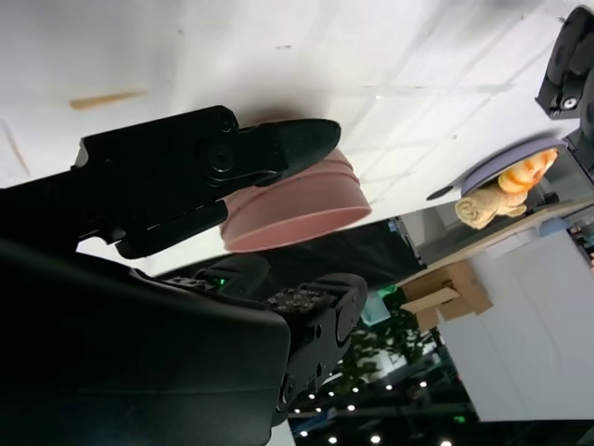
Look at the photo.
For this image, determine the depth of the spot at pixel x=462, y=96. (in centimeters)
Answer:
I'd estimate 38.9 cm.
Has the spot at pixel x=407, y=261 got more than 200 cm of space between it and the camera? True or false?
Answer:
false
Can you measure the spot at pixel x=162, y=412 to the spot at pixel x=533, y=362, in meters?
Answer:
They're about 2.228 m apart.
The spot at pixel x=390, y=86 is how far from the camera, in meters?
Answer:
About 0.322 m from the camera.
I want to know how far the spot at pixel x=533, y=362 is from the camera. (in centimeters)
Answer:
It's roughly 182.1 cm from the lens.
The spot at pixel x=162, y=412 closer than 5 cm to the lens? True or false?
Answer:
false
